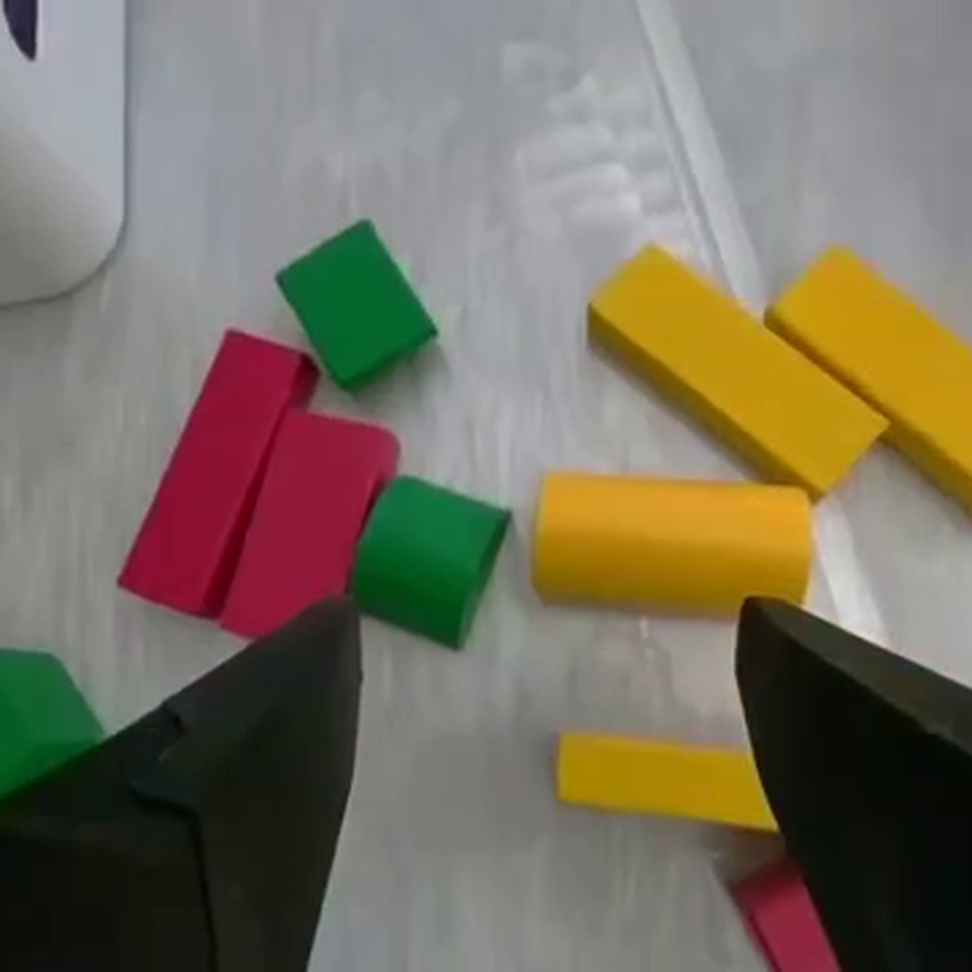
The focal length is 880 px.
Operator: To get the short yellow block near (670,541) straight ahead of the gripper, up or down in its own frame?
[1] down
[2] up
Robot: 1
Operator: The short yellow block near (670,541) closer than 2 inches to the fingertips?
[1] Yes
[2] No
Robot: 2
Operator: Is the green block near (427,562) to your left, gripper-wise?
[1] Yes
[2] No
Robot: 1
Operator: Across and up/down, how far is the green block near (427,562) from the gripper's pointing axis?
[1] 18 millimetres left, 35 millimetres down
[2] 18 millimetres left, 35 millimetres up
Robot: 1
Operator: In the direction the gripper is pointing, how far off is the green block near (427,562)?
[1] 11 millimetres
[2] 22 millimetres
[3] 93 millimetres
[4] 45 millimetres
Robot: 3
